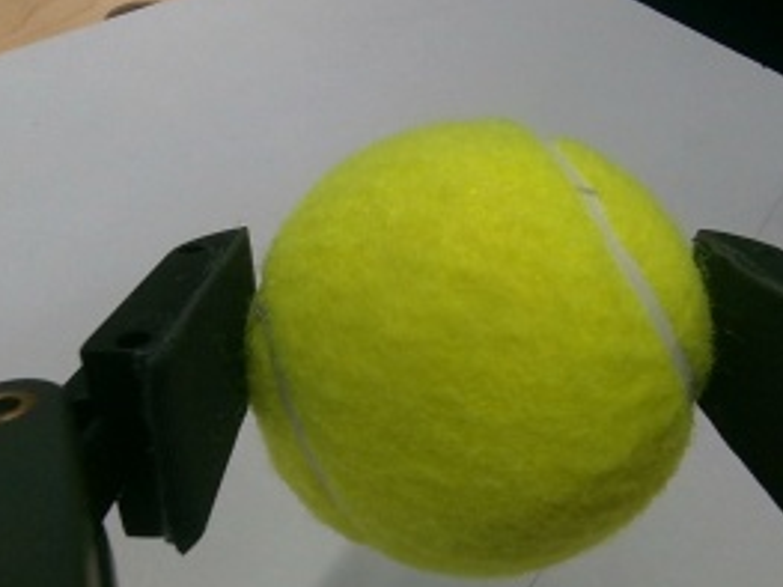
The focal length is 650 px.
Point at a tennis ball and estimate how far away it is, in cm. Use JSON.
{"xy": [477, 338], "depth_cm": 7.8}
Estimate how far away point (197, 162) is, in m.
0.256
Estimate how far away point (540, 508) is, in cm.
8.2
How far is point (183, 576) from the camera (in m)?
0.164
